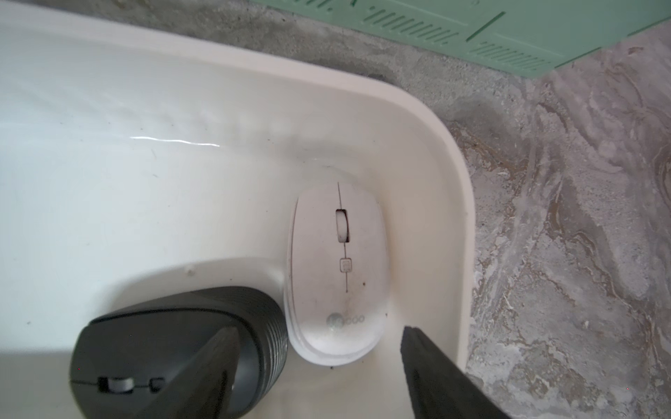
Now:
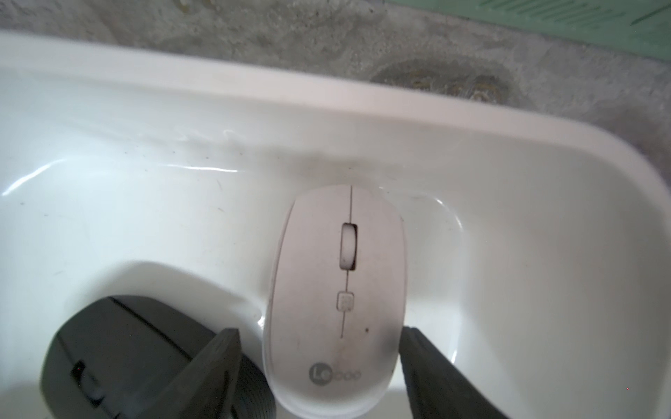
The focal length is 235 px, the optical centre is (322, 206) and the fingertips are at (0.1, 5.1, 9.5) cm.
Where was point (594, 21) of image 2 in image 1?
[442, 37]
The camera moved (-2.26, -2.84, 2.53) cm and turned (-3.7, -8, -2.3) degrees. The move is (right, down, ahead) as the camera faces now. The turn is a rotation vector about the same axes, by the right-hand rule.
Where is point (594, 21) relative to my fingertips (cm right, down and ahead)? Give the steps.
In image 1: (442, 37)
Lens distortion: small
Corrected for the turn = (442, 37) rotated by (3.7, 8, 2.3) degrees = (503, 2)
Disparity in x = 503 − 594 = -91 px
Pixels from centre = 503 − 322 = 181 px
Depth = (focal length × move right − pixels from centre × move ahead) ÷ disparity = (235 × (-2.26) − 181 × 2.53) ÷ (-91) = (-531.1 − 457.93) ÷ (-91) = -989.03 ÷ (-91) = 10.9 cm
Right of the camera ≈ 12.7 cm
Down from the camera ≈ -8.0 cm
From the fingertips = (right, down, depth) − fingertips = (12.7, -8.0, 10.9) − (0.1, 5.1, 9.5) = (12.6, -13.1, 1.4) cm
Between the fingers? no
